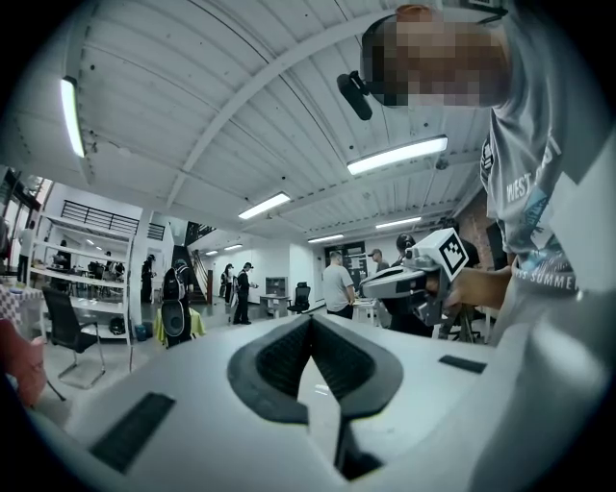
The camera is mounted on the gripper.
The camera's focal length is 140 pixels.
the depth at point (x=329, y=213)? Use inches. approx. 143.8 inches
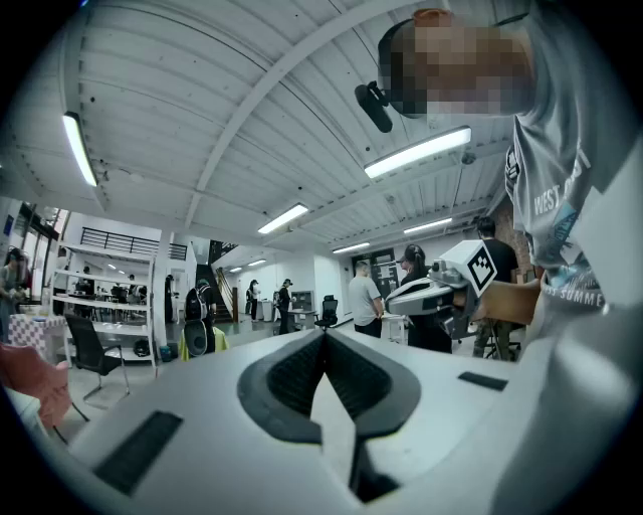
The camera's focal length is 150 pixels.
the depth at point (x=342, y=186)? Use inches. approx. 90.5 inches
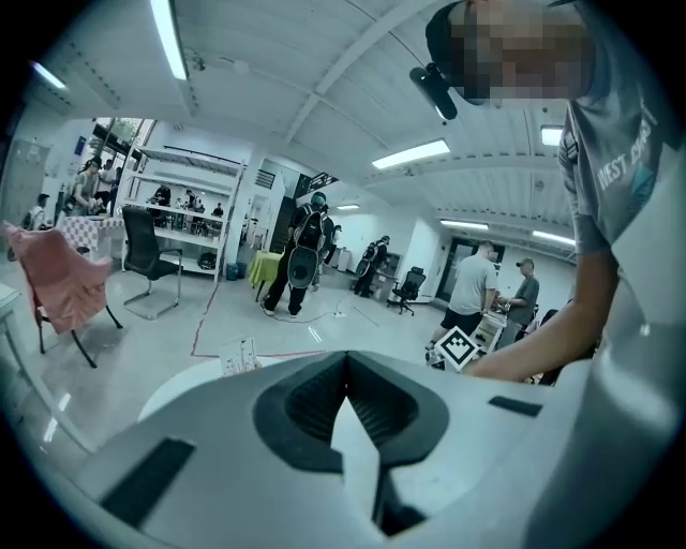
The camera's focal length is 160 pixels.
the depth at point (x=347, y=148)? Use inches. approx. 97.9 inches
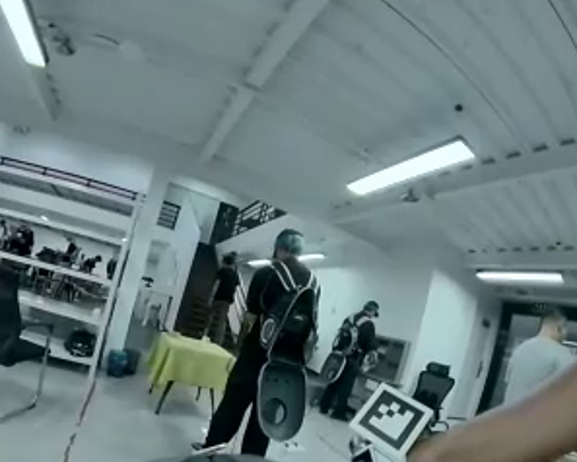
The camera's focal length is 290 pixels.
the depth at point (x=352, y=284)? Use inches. approx. 196.1 inches
